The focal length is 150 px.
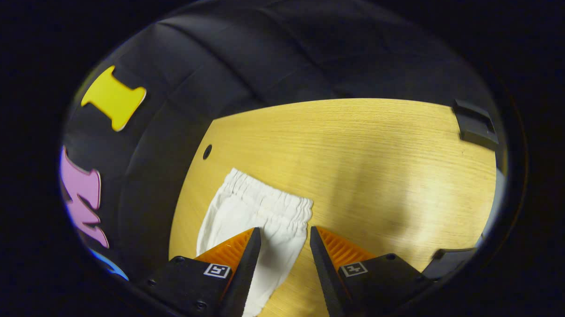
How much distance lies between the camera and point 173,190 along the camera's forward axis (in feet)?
1.47

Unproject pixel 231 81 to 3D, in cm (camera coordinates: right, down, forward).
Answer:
(-20.4, -36.0, 51.2)

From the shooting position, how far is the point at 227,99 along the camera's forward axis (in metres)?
0.55

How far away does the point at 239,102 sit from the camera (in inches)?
23.29

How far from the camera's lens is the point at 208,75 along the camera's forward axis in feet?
1.48

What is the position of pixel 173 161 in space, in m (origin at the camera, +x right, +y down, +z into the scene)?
(-0.409, 0.007, 0.454)

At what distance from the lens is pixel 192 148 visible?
0.50 m

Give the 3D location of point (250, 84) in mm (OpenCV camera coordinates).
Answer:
(-129, -347, 536)

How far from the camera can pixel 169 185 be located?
44.0 cm

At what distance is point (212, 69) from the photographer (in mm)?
443

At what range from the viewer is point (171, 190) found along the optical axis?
44.2 cm

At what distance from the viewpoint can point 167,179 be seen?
43.5 centimetres
